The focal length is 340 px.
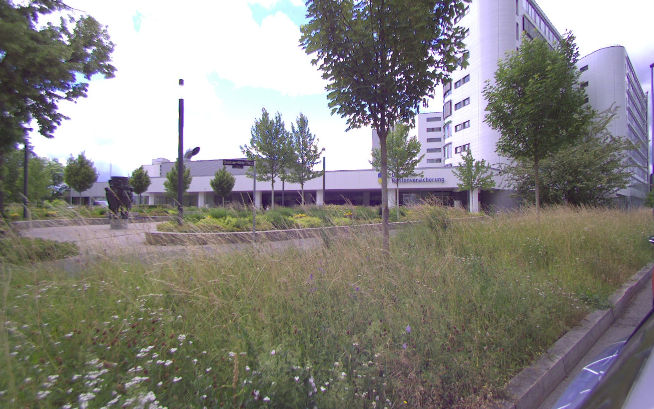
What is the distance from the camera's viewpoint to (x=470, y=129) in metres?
48.9

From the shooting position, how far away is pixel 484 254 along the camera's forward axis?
19.9ft

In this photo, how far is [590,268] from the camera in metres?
6.11

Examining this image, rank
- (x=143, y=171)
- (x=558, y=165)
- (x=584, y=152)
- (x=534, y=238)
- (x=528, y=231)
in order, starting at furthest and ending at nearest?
(x=143, y=171) > (x=558, y=165) > (x=584, y=152) > (x=528, y=231) > (x=534, y=238)

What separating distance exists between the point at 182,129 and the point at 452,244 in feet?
36.5

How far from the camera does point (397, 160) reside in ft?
69.3

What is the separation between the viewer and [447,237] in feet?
25.0

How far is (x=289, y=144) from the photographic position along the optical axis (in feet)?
66.6

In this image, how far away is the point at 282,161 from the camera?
20445 millimetres

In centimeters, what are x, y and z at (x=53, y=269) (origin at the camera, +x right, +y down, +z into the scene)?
(-414, 102, 520)

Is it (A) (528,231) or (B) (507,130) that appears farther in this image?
(B) (507,130)

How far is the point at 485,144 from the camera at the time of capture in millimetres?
45918

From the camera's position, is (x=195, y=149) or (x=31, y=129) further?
(x=195, y=149)

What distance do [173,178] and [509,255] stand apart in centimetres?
3407

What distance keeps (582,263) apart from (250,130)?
62.3 feet

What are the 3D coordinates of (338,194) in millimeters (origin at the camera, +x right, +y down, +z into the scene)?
(2666, -972, 58214)

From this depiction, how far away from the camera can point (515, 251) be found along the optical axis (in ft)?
22.5

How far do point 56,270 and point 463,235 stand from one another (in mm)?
8079

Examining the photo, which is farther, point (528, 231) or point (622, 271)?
point (528, 231)

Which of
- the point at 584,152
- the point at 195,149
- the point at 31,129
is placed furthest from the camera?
the point at 195,149

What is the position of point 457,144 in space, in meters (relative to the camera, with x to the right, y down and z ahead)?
(20.80, -8.29, 51.98)

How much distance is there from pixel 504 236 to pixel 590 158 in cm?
1379

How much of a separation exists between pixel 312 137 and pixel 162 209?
1932 centimetres
